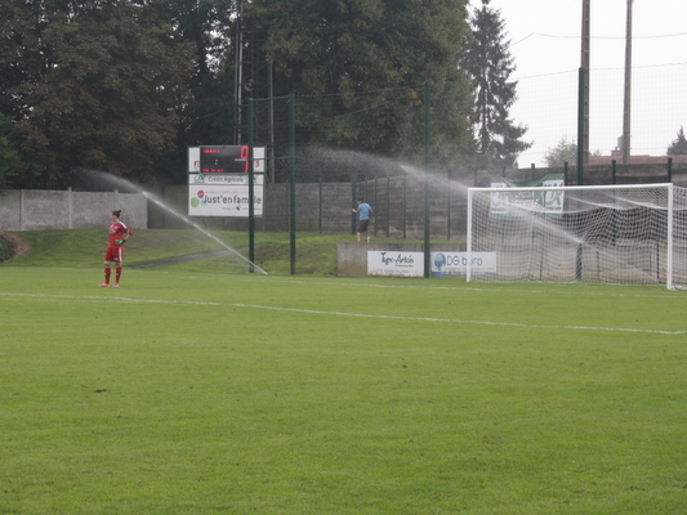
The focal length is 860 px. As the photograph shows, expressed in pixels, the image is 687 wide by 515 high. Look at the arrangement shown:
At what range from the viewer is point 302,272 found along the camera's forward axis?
30133 mm

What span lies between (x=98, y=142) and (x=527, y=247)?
31.0 meters

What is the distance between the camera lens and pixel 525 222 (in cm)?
2553

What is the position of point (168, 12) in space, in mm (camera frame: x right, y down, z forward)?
(-11625, -16285, 57281)

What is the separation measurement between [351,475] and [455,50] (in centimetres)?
4984

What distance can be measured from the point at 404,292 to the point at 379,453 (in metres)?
14.1

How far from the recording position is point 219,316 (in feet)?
47.5

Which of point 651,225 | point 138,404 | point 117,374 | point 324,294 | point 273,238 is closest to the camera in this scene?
point 138,404

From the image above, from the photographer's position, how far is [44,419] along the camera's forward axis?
6.70 metres

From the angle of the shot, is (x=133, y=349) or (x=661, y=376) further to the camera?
(x=133, y=349)

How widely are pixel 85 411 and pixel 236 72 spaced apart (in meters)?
43.2

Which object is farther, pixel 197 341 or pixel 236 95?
pixel 236 95

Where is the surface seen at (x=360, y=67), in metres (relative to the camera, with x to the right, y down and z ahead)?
(0.96, -10.86, 49.28)

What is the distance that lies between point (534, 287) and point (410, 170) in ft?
44.8

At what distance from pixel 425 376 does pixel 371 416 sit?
5.96 ft

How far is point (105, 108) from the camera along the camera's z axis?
47.1 m

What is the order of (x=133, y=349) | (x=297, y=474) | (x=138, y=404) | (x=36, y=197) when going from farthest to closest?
(x=36, y=197) > (x=133, y=349) > (x=138, y=404) > (x=297, y=474)

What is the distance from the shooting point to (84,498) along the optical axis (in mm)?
4902

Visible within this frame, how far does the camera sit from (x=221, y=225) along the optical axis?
4897cm

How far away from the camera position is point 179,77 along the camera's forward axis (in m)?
51.6

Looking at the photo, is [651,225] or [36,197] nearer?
[651,225]

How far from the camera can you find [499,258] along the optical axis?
25.0 metres

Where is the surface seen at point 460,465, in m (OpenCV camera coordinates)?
(0.75, 1.33, 5.49)
